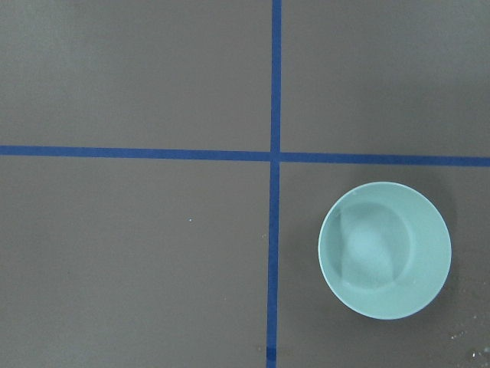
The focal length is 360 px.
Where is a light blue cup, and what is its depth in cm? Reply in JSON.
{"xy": [385, 241], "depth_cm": 36.7}
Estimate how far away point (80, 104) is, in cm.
37.5
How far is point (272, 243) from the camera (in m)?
0.367
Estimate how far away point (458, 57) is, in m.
0.381
